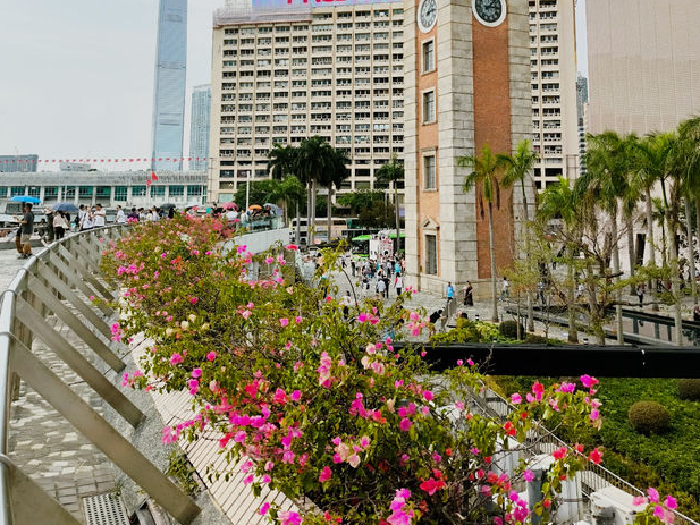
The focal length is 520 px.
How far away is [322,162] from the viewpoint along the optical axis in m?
57.8

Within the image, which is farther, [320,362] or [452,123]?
[452,123]

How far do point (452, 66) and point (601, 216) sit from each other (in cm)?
1375

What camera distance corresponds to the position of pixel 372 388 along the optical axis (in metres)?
2.73

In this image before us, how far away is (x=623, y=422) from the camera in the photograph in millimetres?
12287

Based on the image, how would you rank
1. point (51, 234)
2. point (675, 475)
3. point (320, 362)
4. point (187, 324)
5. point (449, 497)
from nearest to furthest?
1. point (449, 497)
2. point (320, 362)
3. point (187, 324)
4. point (675, 475)
5. point (51, 234)

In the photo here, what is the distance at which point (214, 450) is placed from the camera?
150 inches

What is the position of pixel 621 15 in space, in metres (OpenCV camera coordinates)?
(20.73, -18.91, 39.37)

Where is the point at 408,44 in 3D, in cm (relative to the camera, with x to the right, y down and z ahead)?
(337, -1244, 2943)

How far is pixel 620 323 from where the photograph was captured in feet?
55.0

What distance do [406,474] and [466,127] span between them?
25.9 m

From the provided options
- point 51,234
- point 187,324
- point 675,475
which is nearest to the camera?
point 187,324

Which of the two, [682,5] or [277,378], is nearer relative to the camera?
[277,378]

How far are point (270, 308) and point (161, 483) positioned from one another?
1.31 m

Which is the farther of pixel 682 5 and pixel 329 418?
pixel 682 5

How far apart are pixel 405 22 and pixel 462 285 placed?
50.7 feet

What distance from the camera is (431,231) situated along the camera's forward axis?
92.7 ft

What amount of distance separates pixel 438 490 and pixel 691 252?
84.0ft

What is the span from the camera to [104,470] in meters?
4.66

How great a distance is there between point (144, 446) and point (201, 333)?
4.23 ft

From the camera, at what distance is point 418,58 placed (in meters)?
28.8

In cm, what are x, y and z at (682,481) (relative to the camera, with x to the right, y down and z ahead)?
(586, 386, 912)

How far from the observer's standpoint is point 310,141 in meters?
58.4
